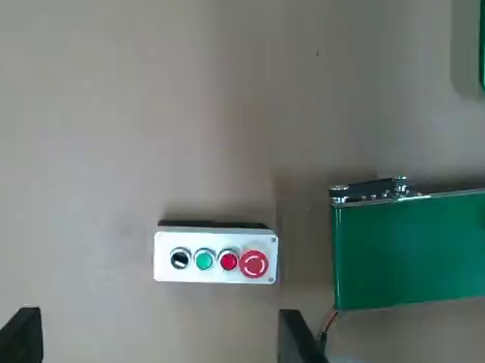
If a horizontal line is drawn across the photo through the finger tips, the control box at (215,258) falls above it.
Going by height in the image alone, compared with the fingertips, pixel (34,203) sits higher.
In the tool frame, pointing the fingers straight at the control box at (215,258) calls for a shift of 4.4 centimeters to the right and 9.7 centimeters down.
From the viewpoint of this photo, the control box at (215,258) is 54.7 centimeters away.
